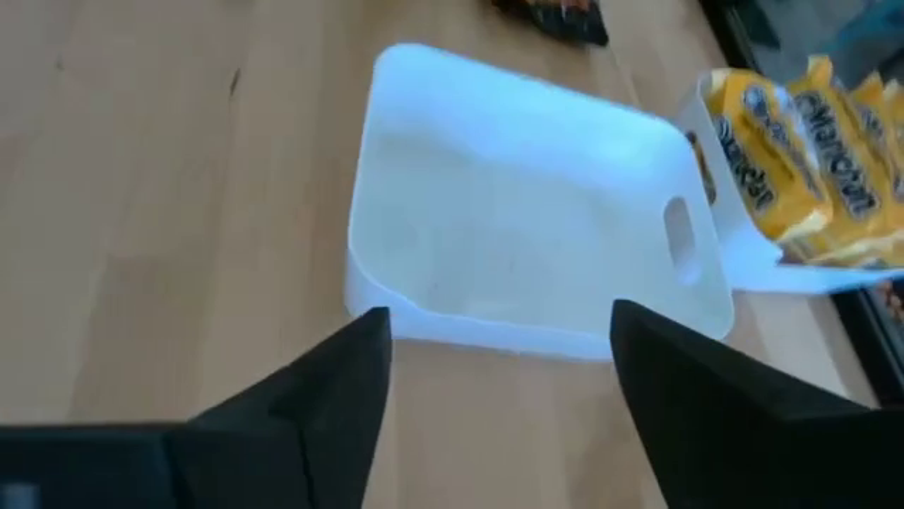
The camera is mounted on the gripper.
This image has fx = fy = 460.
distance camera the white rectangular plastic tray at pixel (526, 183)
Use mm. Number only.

323

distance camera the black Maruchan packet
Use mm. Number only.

406

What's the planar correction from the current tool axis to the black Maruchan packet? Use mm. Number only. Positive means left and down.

[-106, -103]

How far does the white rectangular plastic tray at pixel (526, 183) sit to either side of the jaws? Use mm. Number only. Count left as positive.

-42

